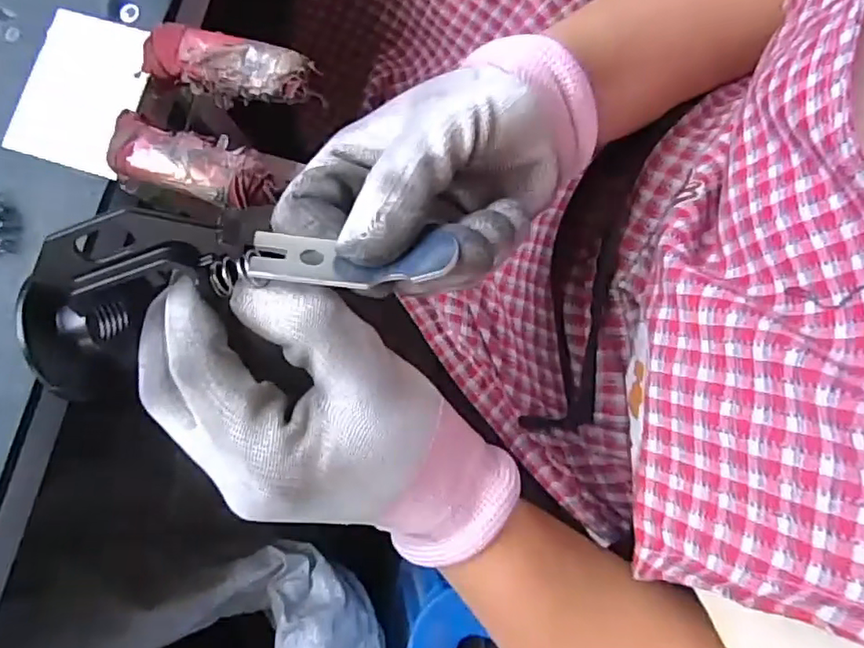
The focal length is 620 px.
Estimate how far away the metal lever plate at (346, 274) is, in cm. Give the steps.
Edges: (246, 262), (459, 258)
True size ~ 6.6 cm
Size in the image = sqrt((459 - 246)**2 + (262 - 258)**2) = 213 px
Depth = focal length * true size / size in the image = 620 * 6.6 / 213 = 19.2 cm
